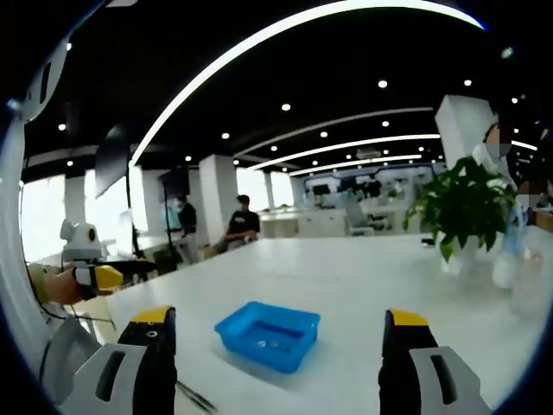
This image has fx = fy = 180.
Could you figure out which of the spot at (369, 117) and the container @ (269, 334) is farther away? The spot at (369, 117), by depth.
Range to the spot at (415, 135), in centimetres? 339.5 cm from the camera.
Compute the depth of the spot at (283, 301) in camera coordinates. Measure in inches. The spot at (283, 301) sits about 18.4 in away.
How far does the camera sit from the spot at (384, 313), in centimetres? 31.9 cm.
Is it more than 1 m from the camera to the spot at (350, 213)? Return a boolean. True
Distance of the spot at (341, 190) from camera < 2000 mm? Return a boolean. False
